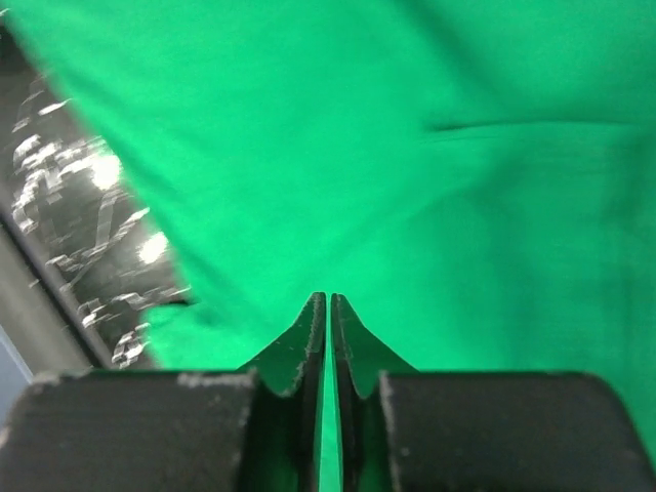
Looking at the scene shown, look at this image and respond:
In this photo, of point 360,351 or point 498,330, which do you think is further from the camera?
point 498,330

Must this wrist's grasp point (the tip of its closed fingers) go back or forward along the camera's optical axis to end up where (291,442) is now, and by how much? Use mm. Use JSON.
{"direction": "back", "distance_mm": 96}

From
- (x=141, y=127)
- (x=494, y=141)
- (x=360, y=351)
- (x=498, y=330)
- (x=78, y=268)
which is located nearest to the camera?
(x=360, y=351)

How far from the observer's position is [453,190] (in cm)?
17.1

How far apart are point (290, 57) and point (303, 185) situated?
2.36 inches

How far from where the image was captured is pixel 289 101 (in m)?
0.195

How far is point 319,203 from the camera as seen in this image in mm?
205

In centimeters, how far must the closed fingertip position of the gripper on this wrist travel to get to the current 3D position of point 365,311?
6.8

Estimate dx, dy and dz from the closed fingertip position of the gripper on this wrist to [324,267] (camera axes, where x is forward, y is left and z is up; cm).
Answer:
(6.7, 0.2, 1.0)

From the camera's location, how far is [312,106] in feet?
0.623

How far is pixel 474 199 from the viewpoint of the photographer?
16.8 centimetres

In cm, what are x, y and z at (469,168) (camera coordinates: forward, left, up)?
(16.5, -5.7, 3.4)

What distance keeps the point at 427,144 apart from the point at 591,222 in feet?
0.230

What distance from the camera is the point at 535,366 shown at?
0.178 metres

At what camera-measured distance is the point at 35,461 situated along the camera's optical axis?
0.029 meters

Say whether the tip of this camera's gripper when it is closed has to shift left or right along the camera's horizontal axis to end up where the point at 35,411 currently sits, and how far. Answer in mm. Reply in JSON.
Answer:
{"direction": "left", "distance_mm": 22}

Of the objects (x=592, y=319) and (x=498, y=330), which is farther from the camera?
(x=498, y=330)

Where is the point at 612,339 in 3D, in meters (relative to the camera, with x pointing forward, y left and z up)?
(0.159, -0.112, -0.036)

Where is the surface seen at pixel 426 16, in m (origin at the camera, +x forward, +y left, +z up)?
(0.155, -0.037, 0.091)

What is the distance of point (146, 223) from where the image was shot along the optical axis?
10.85 inches

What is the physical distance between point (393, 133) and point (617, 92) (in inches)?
3.21

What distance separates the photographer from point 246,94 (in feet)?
0.673

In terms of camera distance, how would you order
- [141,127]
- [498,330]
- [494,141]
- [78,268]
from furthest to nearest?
[78,268]
[141,127]
[498,330]
[494,141]

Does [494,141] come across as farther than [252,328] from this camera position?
No

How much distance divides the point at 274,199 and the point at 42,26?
20.2 centimetres

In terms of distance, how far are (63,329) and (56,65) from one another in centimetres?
23.8
